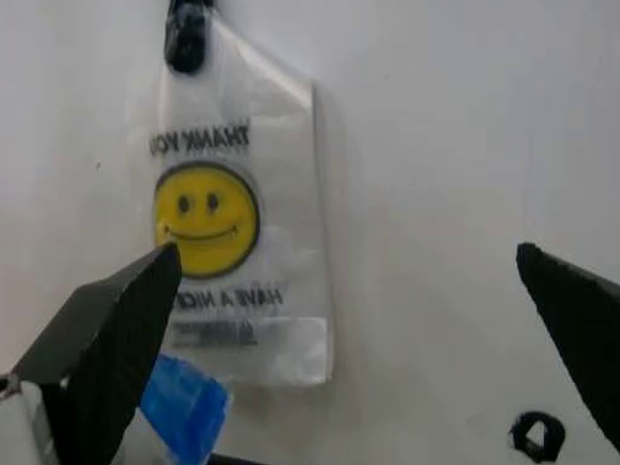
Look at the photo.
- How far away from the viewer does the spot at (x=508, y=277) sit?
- Approximately 46.5cm
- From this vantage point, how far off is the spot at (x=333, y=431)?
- Approximately 59.7cm
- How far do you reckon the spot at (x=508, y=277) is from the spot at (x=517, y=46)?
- Approximately 19.1cm
